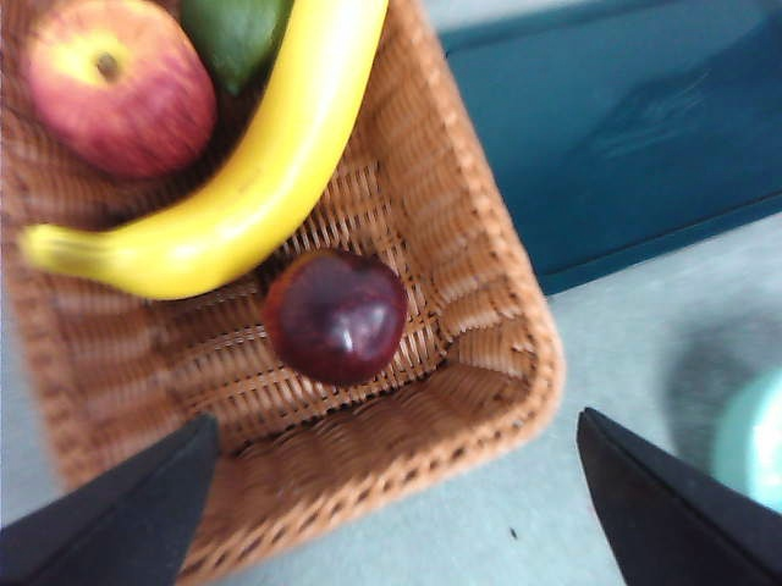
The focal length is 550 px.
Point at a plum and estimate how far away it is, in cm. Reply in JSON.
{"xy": [336, 315], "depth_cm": 21.3}
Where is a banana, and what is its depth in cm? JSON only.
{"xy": [246, 183], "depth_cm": 23.5}
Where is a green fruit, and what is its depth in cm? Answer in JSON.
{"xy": [238, 29], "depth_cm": 24.2}
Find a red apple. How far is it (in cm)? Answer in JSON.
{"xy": [116, 83], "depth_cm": 21.1}
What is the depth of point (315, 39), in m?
0.232
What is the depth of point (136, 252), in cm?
21.5
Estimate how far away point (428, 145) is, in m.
0.258
